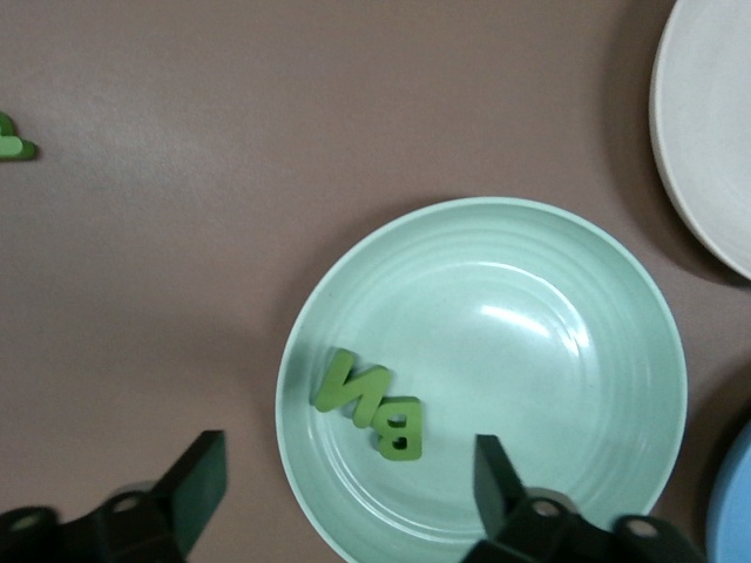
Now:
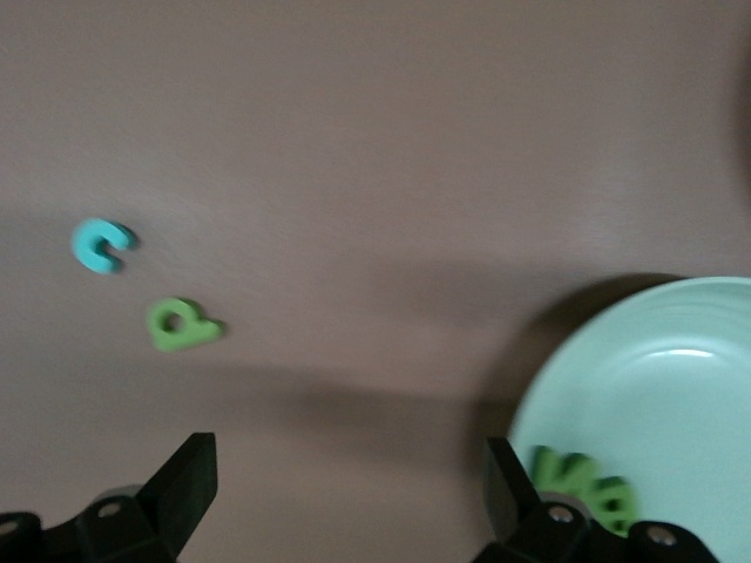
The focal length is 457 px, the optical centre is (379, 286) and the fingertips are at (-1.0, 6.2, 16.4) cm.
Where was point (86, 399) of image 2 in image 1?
out of view
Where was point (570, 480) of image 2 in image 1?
[355, 382]
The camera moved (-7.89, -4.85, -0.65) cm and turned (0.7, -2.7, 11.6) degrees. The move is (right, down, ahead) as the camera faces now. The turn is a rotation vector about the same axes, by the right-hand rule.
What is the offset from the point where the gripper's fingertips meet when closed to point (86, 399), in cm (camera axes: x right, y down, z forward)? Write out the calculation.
Same point in image 1: out of view, so can't triangulate
Estimated depth ≈ 22.9 cm
Right of the camera ≈ -14.9 cm
Down from the camera ≈ 5.7 cm
Offset = (right, down, depth) − fingertips = (-14.9, 5.7, 22.9) − (-1.0, 6.2, 16.4) = (-13.9, -0.5, 6.5) cm
Between the fingers? no
